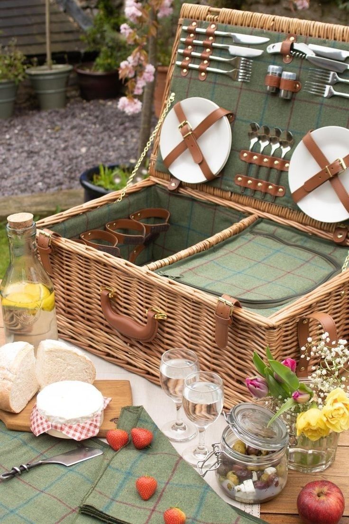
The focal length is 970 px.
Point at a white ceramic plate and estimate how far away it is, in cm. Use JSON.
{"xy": [206, 141], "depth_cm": 209.5}
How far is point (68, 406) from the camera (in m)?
1.528
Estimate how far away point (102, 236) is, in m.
2.023
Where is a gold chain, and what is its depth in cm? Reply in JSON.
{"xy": [147, 146], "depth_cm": 211.6}
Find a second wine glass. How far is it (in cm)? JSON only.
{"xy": [175, 389], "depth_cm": 151.8}
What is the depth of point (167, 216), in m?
2.163
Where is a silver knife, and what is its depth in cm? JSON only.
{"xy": [233, 35], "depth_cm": 202.8}
